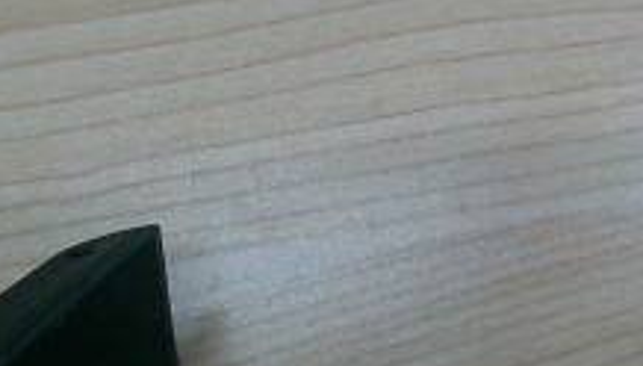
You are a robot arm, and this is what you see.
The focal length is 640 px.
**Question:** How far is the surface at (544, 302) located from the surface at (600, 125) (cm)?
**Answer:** The distance is about 3.6 cm.

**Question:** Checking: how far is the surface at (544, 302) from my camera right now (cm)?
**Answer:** 9.9 cm, roughly.

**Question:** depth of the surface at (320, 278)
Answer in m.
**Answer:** Maybe 0.106 m.

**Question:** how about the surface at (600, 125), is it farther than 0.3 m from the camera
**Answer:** Nope.

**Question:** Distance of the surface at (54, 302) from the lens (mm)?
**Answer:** The depth is 70 mm.

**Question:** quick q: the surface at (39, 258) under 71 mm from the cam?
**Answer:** Nope.

